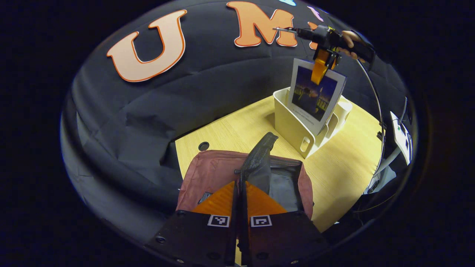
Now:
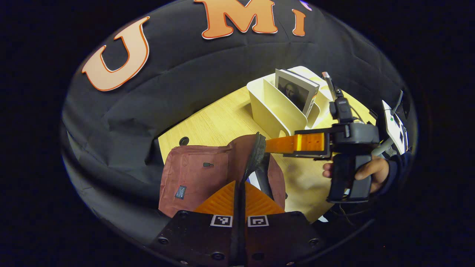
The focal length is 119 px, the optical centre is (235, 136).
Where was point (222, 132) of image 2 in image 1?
[244, 139]
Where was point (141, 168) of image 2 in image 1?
[155, 168]
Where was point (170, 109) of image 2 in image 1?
[194, 112]
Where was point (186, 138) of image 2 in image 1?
[206, 144]
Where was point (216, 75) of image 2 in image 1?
[242, 83]
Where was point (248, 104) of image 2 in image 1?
[271, 114]
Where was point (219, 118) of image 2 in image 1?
[241, 125]
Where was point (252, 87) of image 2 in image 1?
[277, 95]
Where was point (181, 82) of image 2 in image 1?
[209, 86]
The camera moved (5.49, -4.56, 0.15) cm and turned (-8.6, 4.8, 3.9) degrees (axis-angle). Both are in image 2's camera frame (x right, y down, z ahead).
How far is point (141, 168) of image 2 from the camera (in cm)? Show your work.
Match in image 1: (155, 168)
Lens distortion: too large to triangulate
Depth ≈ 41.2 cm
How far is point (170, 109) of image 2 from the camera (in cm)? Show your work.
Match in image 1: (194, 112)
Lens distortion: too large to triangulate
Depth ≈ 47.9 cm
